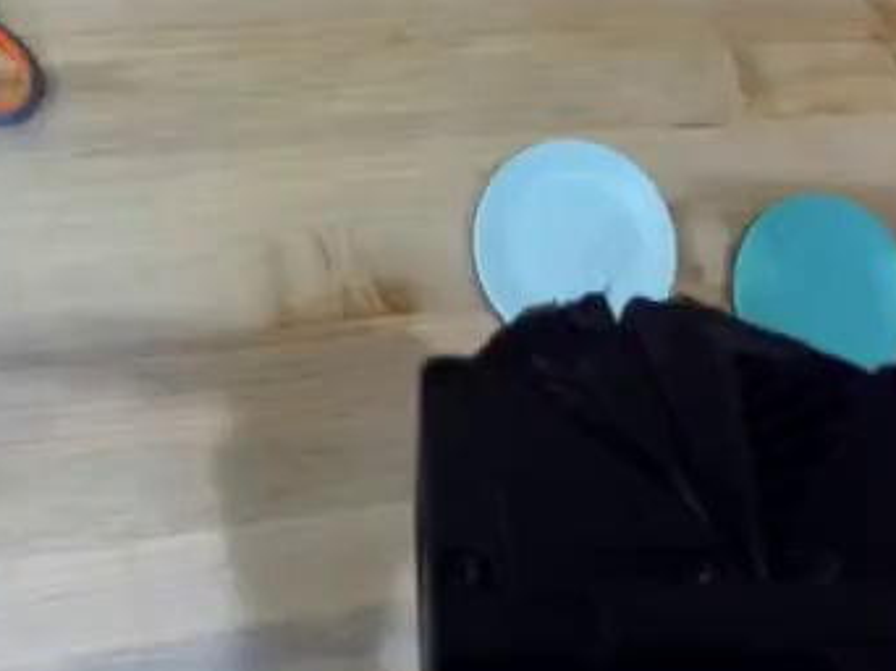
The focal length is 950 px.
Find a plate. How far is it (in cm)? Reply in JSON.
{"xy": [572, 229], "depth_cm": 51.3}
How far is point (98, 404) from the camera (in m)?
0.45
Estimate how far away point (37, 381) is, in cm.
44.4
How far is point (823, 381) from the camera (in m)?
0.16
